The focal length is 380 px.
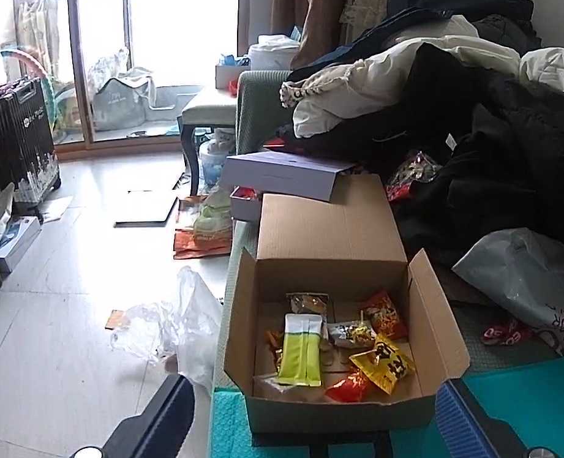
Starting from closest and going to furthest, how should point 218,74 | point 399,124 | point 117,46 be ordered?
point 399,124 < point 218,74 < point 117,46

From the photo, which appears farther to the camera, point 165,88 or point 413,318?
point 165,88

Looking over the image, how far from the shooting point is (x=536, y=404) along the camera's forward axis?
1.341 ft

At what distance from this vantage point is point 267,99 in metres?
1.113

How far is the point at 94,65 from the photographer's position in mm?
2634

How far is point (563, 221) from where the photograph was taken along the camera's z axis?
17.19 inches

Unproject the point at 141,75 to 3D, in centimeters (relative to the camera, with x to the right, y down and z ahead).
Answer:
(-107.7, -119.6, 256.6)

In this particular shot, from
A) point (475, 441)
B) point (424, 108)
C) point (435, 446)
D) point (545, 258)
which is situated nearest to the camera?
point (475, 441)

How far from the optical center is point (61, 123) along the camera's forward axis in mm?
2379

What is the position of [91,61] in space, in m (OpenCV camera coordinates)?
(-1.590, -1.438, 2.634)

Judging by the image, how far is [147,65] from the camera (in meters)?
2.709

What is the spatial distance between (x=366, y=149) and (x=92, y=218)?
129.1 centimetres

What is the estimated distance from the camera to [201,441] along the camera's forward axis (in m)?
0.777

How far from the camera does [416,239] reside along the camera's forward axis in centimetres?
59.0

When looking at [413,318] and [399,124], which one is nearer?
[413,318]

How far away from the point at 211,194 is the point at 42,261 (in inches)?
29.85

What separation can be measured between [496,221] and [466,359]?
240 mm

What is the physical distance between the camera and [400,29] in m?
0.720

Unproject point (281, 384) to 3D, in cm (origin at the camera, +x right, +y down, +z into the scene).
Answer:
(-0.3, 18.7, 42.6)

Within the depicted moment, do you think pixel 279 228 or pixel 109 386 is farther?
pixel 109 386

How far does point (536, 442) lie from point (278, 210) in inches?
21.47

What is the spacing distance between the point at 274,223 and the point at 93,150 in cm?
197.2

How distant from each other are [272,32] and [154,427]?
178.6 cm
